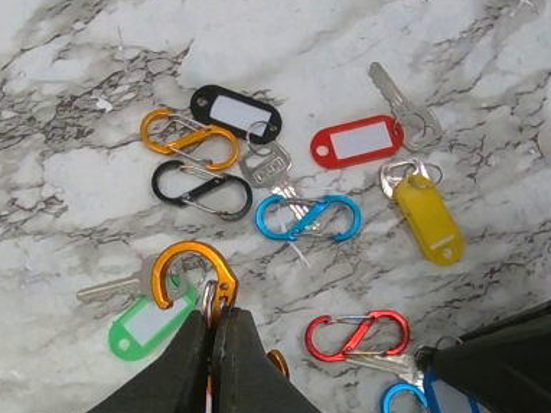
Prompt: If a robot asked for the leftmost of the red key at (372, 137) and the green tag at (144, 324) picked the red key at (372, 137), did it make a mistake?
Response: yes

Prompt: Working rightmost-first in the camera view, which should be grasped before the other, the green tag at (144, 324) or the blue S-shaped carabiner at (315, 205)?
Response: the blue S-shaped carabiner

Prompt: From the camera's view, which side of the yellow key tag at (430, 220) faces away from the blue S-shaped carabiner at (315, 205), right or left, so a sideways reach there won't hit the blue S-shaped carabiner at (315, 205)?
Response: right

